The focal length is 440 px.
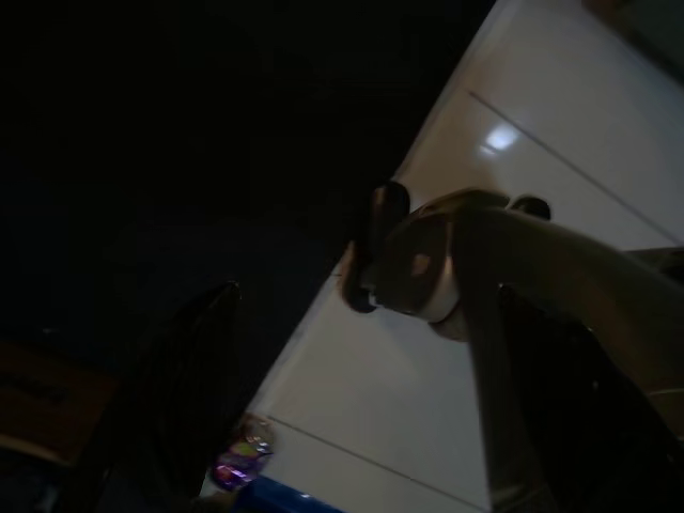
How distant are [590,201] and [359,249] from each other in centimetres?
34.9

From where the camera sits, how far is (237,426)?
66.0 centimetres

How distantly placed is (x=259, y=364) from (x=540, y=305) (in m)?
0.607

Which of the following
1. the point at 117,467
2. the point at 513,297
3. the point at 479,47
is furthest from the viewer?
the point at 479,47

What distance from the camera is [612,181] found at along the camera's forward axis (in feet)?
2.095

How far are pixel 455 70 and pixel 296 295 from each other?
0.382 meters

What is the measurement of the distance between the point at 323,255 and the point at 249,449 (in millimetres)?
324

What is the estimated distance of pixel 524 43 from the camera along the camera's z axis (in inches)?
22.75

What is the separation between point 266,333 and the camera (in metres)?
0.645

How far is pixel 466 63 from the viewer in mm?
575

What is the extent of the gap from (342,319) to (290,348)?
0.297 feet

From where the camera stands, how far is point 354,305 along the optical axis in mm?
630

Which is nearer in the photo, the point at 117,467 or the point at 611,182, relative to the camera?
the point at 117,467

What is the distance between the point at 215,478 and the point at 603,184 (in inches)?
28.83

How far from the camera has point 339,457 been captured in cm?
71.8

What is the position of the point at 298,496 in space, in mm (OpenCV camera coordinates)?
(-76, 397, 707)

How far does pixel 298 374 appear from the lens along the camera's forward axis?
67.5 centimetres

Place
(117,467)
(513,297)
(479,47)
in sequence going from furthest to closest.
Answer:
(479,47) > (513,297) > (117,467)

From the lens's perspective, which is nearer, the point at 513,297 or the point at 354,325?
the point at 513,297

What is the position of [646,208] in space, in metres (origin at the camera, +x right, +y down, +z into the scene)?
(0.456, -0.068, 0.657)

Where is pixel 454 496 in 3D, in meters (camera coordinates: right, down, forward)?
(0.193, 0.430, 0.765)

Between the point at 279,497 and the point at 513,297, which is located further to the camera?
the point at 279,497

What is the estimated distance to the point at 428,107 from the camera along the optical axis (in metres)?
0.591
